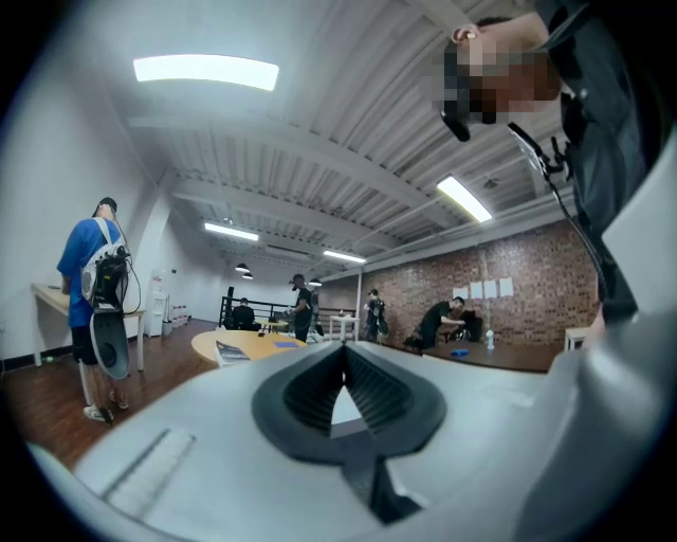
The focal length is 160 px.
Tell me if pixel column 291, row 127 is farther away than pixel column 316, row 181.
no

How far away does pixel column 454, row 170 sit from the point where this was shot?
approx. 1.62 meters

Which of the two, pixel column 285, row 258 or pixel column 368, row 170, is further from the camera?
pixel column 285, row 258

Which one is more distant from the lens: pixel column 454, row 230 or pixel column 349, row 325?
pixel column 349, row 325

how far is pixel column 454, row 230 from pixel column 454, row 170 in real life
approx. 1.07 meters

